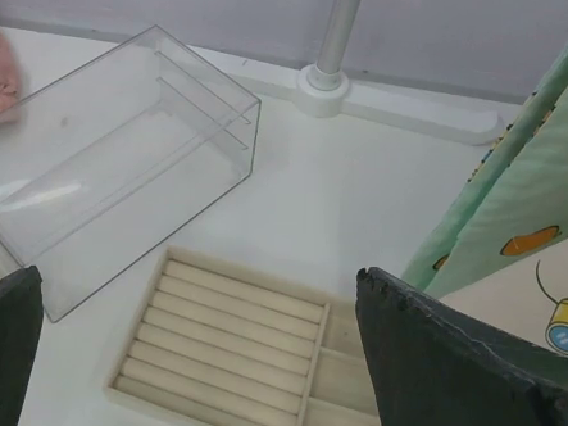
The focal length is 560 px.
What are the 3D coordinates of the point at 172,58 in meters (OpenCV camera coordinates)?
(-0.106, -0.146, 0.515)

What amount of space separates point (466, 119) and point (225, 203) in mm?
265

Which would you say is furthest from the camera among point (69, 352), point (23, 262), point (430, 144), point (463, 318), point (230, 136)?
point (430, 144)

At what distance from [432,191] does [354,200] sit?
3.12 inches

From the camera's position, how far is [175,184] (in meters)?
0.524

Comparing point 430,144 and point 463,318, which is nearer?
point 463,318

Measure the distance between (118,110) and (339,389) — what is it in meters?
0.340

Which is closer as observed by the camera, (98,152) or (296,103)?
(98,152)

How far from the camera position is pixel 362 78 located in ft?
2.163

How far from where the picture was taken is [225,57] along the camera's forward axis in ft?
2.019

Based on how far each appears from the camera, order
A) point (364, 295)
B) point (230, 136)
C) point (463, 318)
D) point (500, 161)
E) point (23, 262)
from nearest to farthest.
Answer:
point (463, 318) → point (364, 295) → point (500, 161) → point (23, 262) → point (230, 136)

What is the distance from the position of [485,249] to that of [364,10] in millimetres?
375

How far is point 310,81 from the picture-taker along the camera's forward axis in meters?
0.594

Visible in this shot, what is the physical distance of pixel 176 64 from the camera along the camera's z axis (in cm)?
51.8

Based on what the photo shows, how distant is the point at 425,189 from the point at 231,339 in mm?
248

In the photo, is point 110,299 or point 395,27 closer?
point 110,299

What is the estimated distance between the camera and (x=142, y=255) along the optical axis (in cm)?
48.4

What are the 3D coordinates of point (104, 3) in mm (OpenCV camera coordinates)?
(-210, -246, 626)

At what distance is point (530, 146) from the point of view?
24.2 centimetres

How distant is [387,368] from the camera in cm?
12.9

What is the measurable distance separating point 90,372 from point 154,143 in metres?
0.241

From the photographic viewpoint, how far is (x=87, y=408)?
0.404m

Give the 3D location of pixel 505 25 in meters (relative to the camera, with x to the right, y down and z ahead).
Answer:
(0.221, -0.190, 0.597)
